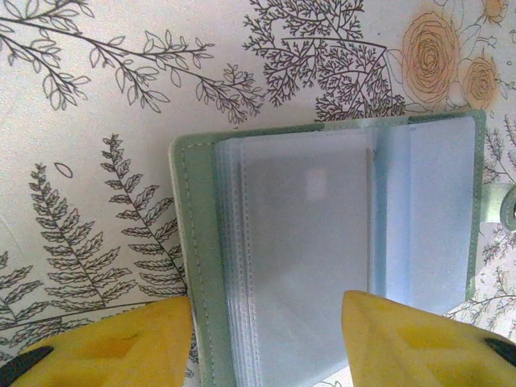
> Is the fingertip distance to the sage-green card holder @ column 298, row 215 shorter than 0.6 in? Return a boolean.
false
